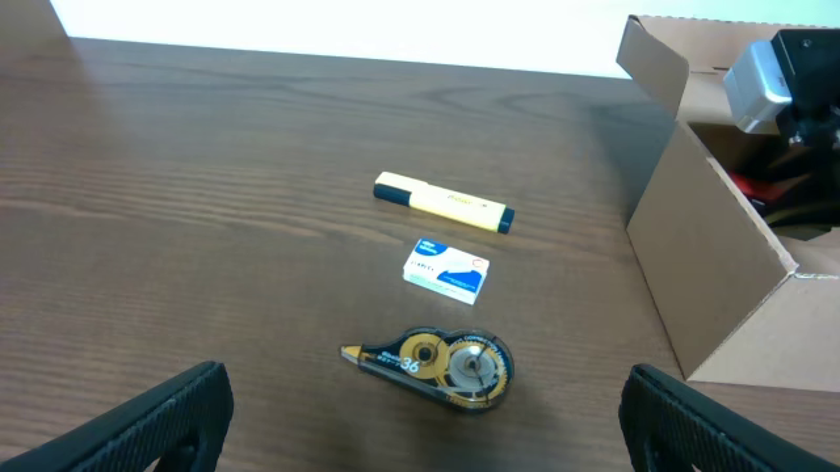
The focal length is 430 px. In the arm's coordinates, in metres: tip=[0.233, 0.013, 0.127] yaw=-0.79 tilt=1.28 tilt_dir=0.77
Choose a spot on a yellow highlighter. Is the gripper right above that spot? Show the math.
Yellow highlighter: at (441, 203)
Spot straight below the gripper: below the image
Error right in the image: about 0.020 m
Error up in the image: about 0.222 m
Image right, in the arm's axes = (cos(yaw), sin(yaw)) = (cos(-0.79), sin(-0.79)) = (0.704, -0.710)
Image up, in the arm's axes = (-sin(yaw), cos(yaw)) = (0.710, 0.704)
Move = error right * image right + error up * image up = 0.020 * (0.704, -0.710) + 0.222 * (0.710, 0.704) = (0.172, 0.142) m
Target = tip + move = (0.233, 0.013) + (0.172, 0.142) = (0.405, 0.155) m
Length of the move = sqrt(0.172^2 + 0.142^2) = 0.223 m
Lined up (within 0.02 m)? 0.223 >= 0.02, so no
